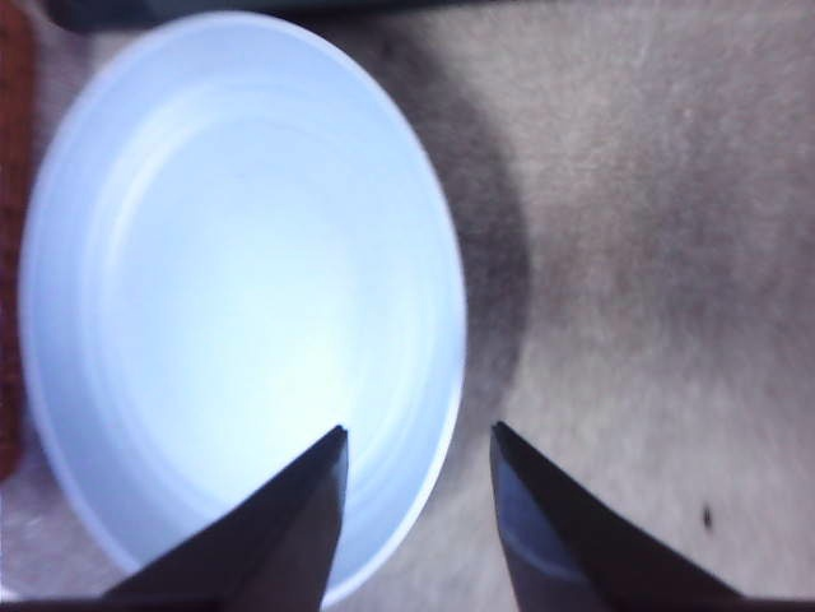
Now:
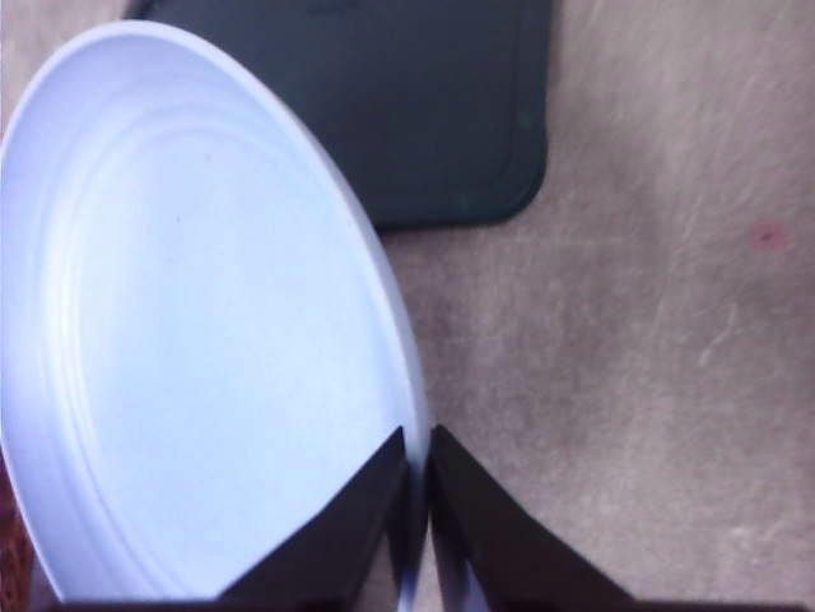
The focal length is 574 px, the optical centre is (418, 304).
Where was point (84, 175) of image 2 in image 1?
out of view
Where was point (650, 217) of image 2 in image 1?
out of view
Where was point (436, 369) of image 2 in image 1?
[494, 206]
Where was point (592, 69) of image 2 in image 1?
out of view
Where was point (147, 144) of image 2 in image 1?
out of view
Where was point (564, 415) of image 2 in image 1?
[676, 276]
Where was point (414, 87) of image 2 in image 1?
out of view
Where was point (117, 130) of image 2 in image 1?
out of view
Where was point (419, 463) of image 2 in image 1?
on the gripper
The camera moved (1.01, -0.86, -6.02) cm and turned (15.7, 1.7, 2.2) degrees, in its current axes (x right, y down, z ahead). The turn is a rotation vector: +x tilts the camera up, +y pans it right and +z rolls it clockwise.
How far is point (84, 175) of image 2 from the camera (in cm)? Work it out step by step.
In image 1: out of view, so can't triangulate
Estimated depth ≈ 18.5 cm
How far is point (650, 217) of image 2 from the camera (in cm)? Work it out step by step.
In image 1: out of view, so can't triangulate
Estimated depth ≈ 21.0 cm
